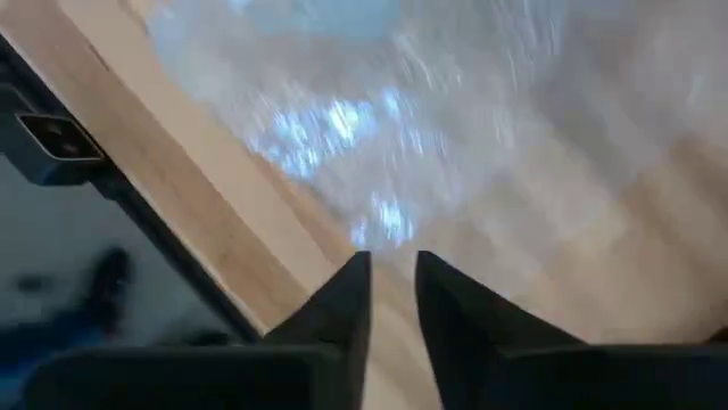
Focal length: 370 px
**how far apart the point at (x=257, y=144) and the point at (x=594, y=145)
In cm, please. Just the number.**
25.0

**Say the depth of the point at (x=683, y=125). In cm, please. Just the number.**
26.1

**How much distance separates the camera from the point at (x=594, y=145) (cm)? Just the number.**
26.7

